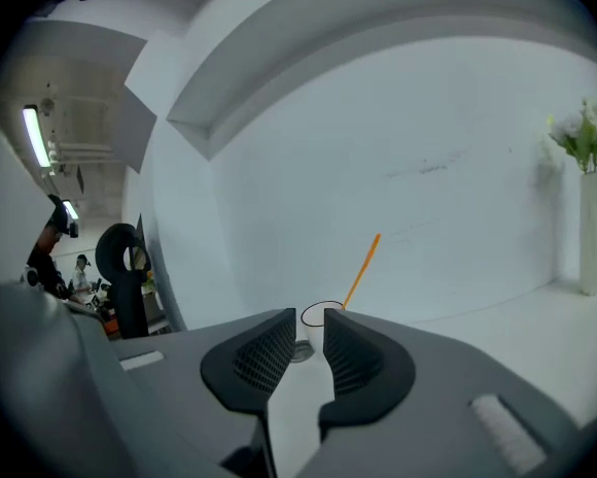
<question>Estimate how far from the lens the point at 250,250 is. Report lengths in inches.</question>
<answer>17.0 inches</answer>
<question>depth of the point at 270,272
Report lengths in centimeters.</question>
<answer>40.7 centimeters</answer>
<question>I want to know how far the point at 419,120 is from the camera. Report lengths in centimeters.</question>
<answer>18.2 centimeters</answer>
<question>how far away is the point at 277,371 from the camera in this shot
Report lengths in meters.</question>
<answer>0.077 meters</answer>
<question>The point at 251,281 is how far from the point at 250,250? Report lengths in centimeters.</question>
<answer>9.7 centimeters</answer>
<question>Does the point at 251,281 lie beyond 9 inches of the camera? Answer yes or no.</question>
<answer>yes</answer>
